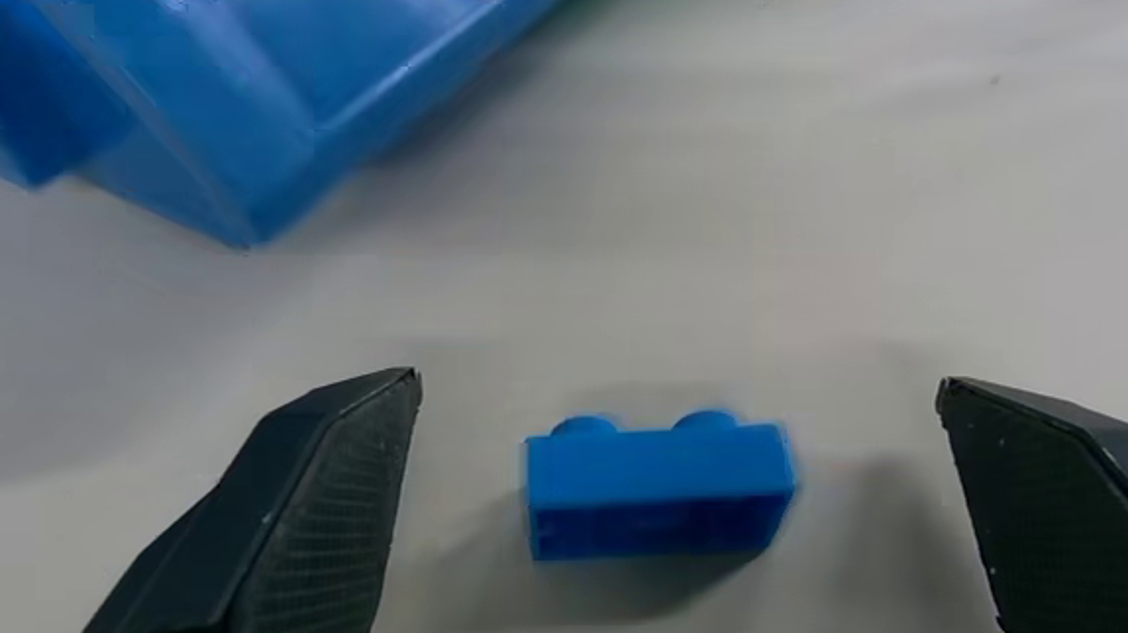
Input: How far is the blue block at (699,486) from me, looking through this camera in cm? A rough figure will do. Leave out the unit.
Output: 9
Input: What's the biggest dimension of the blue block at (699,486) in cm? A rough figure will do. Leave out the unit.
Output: 3
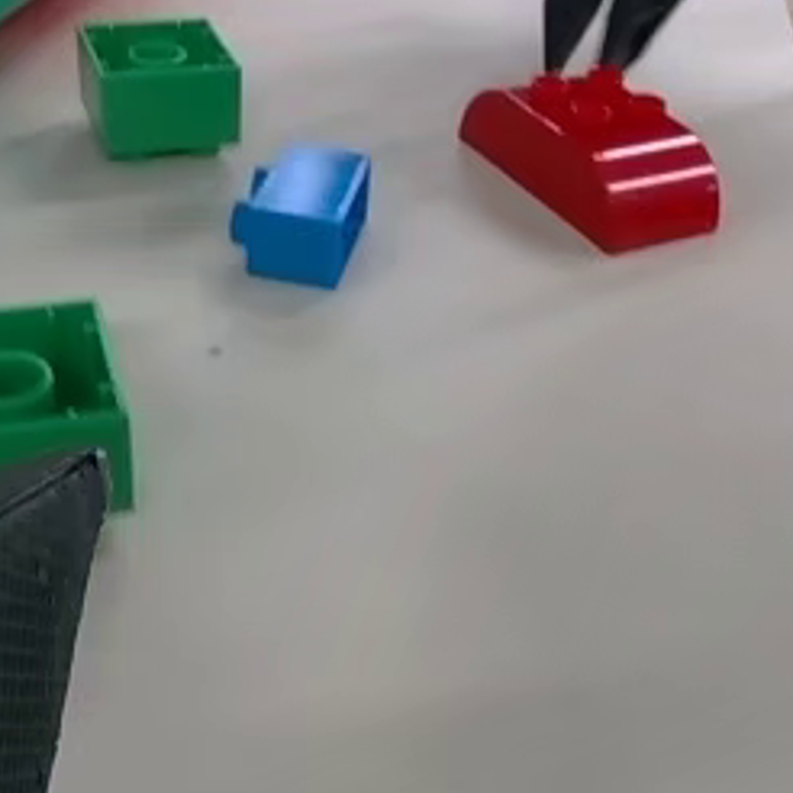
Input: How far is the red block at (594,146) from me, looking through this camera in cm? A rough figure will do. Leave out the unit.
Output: 29
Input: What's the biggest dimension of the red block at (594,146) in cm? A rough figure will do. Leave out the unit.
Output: 6
